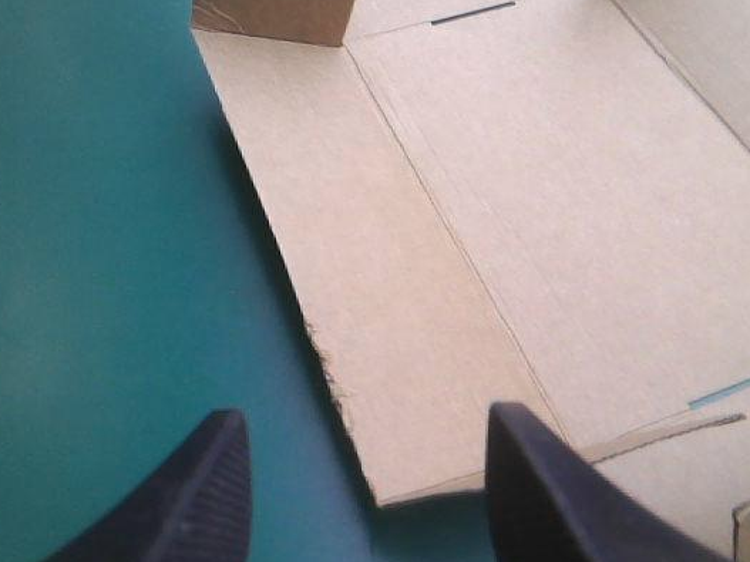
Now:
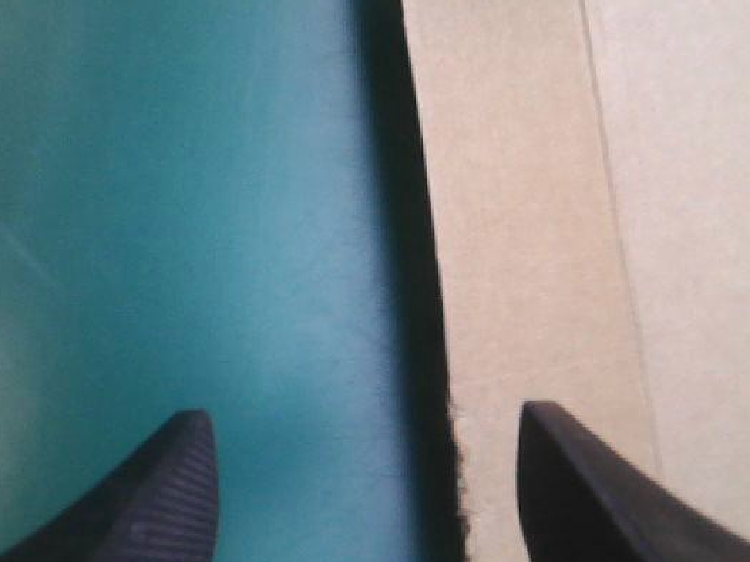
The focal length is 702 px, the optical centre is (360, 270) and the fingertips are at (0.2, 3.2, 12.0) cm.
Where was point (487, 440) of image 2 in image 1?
[344, 346]
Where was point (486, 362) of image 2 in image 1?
[332, 295]
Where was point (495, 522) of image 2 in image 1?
[365, 403]
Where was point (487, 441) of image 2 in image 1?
[344, 347]
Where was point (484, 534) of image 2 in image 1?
[356, 411]
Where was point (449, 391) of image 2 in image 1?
[303, 317]
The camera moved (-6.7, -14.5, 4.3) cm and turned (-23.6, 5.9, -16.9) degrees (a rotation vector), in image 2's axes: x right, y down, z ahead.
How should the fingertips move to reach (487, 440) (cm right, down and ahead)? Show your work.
In image 1: (344, 346)
Lens distortion: small
Without the rotation = (344, 346) rotated by (23.6, -5.9, 16.9) degrees = (291, 33)
Parallax in y = 33 - 440 = -407 px
Pixels from centre = 33 - 270 = -237 px
Depth = (focal length * move down - pixels from centre * move ahead) / parallax = (702 * (-14.5) - (-237) * 4.3) / (-407) = (-10179 - (-1019.1)) / (-407) = -9159.9 / (-407) = 22.5 cm
Right of the camera = (x - centre x) * depth / focal length = (487 - 360) * 22.5 / 702 = 4.1 cm
Down from the camera = (y - centre y) * depth / focal length = (440 - 270) * 22.5 / 702 = 5.4 cm
Offset = (right, down, depth) - fingertips = (4.1, 5.4, 22.5) - (0.2, 3.2, 12.0) = (3.9, 2.2, 10.5) cm
Between the fingers? no
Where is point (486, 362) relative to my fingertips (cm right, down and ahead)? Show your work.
In image 1: (332, 295)
Lens distortion: small
Without the rotation = (332, 295) rotated by (23.6, -5.9, 16.9) degrees = (293, -26)
Parallax in y = -26 - 362 = -388 px
Pixels from centre = -26 - 270 = -296 px
Depth = (focal length * move down - pixels from centre * move ahead) / parallax = (702 * (-14.5) - (-296) * 4.3) / (-388) = (-10179 - (-1272.8)) / (-388) = -8906.2 / (-388) = 23.0 cm
Right of the camera = (x - centre x) * depth / focal length = (486 - 360) * 23.0 / 702 = 4.1 cm
Down from the camera = (y - centre y) * depth / focal length = (362 - 270) * 23.0 / 702 = 3.0 cm
Offset = (right, down, depth) - fingertips = (4.1, 3.0, 23.0) - (0.2, 3.2, 12.0) = (3.9, -0.2, 11.0) cm
Between the fingers? no
